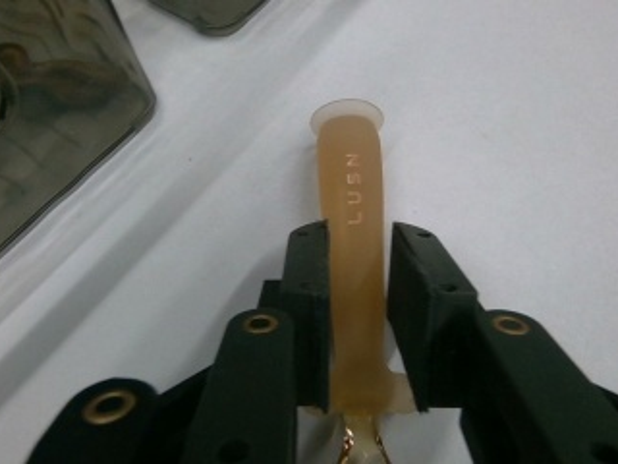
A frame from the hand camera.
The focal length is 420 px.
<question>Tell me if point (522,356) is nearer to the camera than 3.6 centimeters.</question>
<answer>no</answer>
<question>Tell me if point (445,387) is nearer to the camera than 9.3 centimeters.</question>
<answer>yes</answer>
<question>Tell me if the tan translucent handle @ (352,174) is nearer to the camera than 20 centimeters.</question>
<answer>yes</answer>
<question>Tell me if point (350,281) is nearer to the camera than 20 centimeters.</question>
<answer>yes</answer>
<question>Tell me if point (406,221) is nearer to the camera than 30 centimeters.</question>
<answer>yes</answer>
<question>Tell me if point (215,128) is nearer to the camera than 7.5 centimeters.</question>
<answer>no</answer>
